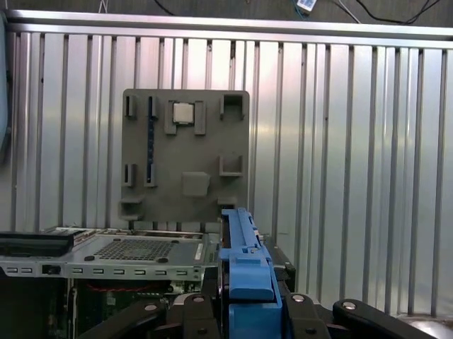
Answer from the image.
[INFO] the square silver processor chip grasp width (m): 0.031
